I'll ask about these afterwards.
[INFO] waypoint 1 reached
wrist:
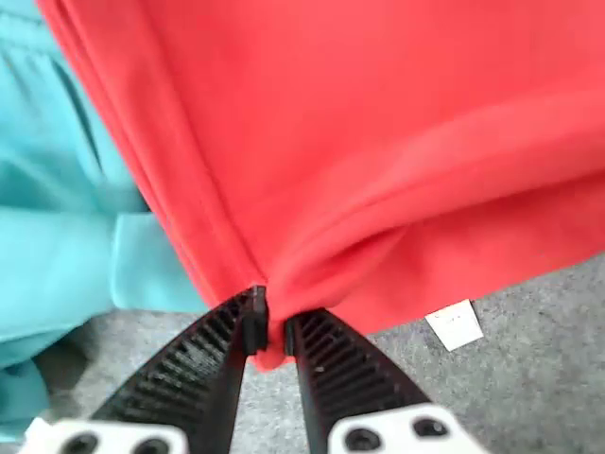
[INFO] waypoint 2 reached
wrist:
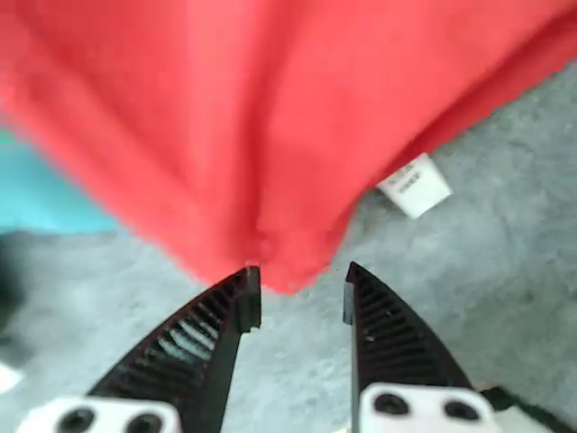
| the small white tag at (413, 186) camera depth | 13.2 centimetres |
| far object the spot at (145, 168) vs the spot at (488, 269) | the spot at (488, 269) |
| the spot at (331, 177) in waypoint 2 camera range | 12.0 centimetres |
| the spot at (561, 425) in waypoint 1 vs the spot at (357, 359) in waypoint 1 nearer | the spot at (357, 359) in waypoint 1 |
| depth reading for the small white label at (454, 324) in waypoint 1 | 16.3 centimetres |
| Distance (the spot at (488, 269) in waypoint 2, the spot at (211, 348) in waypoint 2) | 10.0 centimetres |
